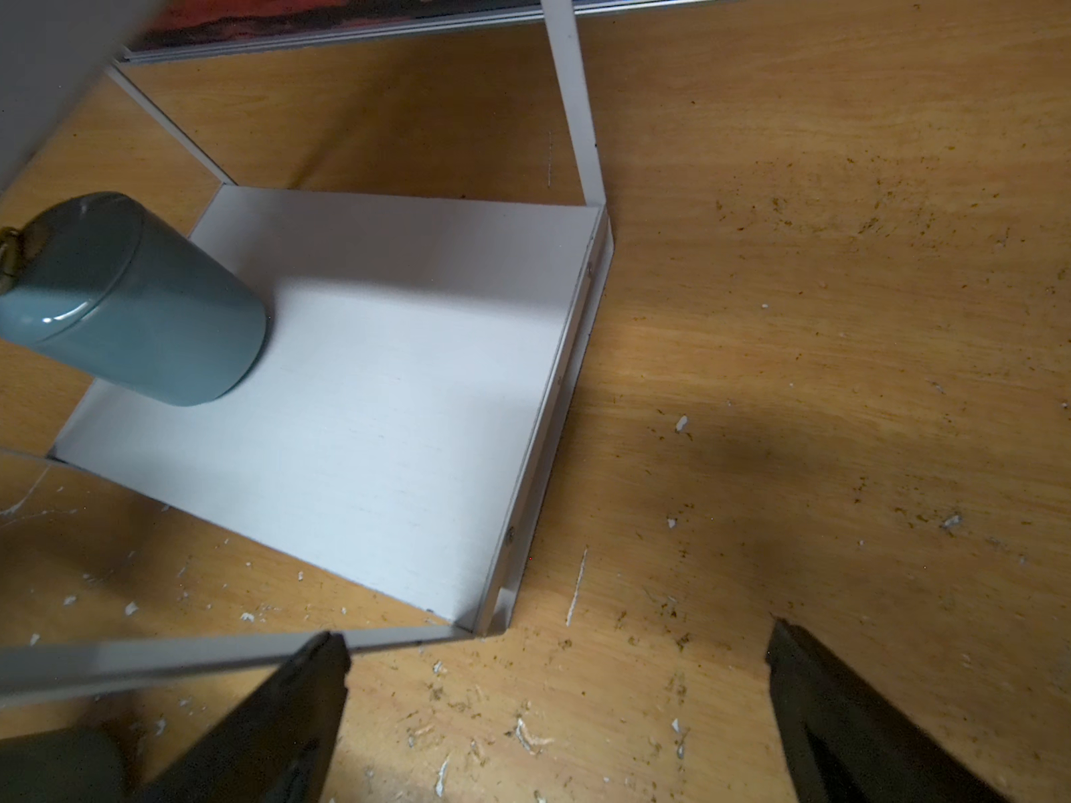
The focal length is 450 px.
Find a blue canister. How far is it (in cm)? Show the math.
Position in the image: (108, 294)
Endpoints: (93, 374), (156, 217)
Span in the image = √((156 - 93)² + (374 - 217)²) = 169 px
True span ≈ 7.2 cm
Distance from the camera = focal length · true span / span in the image = 450 · 7.2 / 169 = 19.2 cm
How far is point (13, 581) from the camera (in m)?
0.289
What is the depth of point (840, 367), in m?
0.210
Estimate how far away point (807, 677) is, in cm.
8.3
